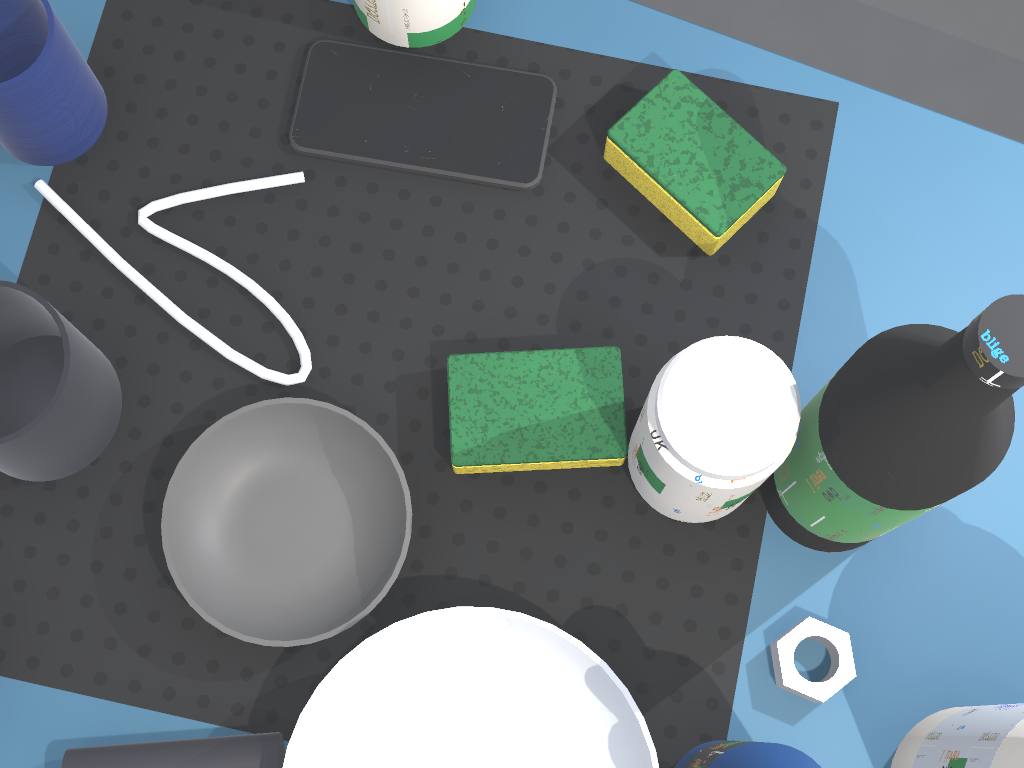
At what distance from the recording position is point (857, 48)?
65.47 inches

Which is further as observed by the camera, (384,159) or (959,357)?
(384,159)

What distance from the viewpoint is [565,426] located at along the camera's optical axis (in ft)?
2.48

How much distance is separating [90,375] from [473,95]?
10.77 inches

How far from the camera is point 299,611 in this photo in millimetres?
751

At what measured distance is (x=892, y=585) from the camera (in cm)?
76.5

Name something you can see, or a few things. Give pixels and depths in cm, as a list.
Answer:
- phone (423, 115): 82.2 cm
- bowl (286, 522): 76.8 cm

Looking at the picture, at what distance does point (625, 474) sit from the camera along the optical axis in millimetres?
779

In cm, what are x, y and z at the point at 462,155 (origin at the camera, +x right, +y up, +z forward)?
(-2.9, 13.3, 81.6)

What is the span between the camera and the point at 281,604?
2.475 ft

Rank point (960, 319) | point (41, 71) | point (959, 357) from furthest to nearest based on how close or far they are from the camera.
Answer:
point (960, 319) > point (41, 71) > point (959, 357)

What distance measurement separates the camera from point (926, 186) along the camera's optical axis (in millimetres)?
821

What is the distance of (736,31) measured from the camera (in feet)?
5.47

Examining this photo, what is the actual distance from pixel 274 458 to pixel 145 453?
7.3cm

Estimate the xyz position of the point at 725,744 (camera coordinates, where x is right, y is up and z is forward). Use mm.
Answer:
(102, -172, 671)

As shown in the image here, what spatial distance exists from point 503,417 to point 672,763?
204 mm

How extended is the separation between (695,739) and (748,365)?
21.8cm

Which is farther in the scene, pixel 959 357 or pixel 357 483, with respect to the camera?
pixel 357 483
